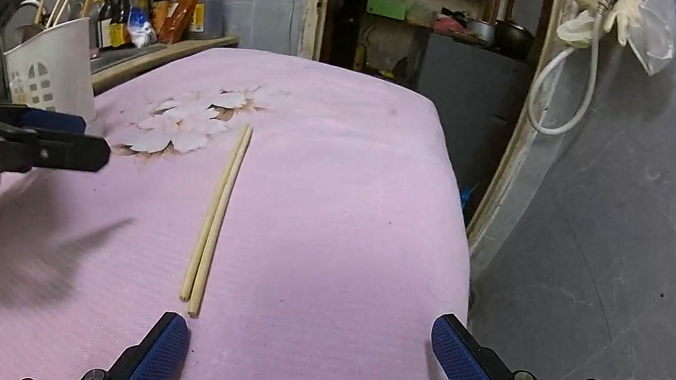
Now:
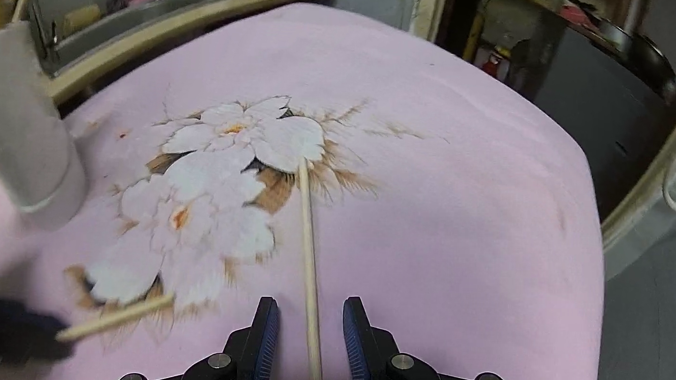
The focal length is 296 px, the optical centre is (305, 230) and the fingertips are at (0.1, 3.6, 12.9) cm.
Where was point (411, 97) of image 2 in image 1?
[294, 81]
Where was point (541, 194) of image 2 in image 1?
[379, 107]
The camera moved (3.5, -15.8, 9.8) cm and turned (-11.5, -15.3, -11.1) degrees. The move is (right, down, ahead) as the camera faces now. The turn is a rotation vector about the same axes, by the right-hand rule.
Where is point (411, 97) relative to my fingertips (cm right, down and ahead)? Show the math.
Same point in image 1: (294, 81)
Lens distortion: too large to triangulate
Depth ~ 21.4 cm
Right of the camera ~ 8.7 cm
Down from the camera ~ -10.9 cm
From the fingertips = (right, down, depth) - fingertips = (8.7, -10.9, 21.4) - (0.1, 3.6, 12.9) = (8.6, -14.5, 8.5) cm
Between the fingers? no
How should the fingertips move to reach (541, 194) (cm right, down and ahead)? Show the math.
Same point in image 1: (379, 107)
Lens distortion: too large to triangulate
Depth ~ 16.2 cm
Right of the camera ~ 17.2 cm
Down from the camera ~ -2.6 cm
From the fingertips = (right, down, depth) - fingertips = (17.2, -2.6, 16.2) - (0.1, 3.6, 12.9) = (17.1, -6.2, 3.3) cm
Between the fingers? no
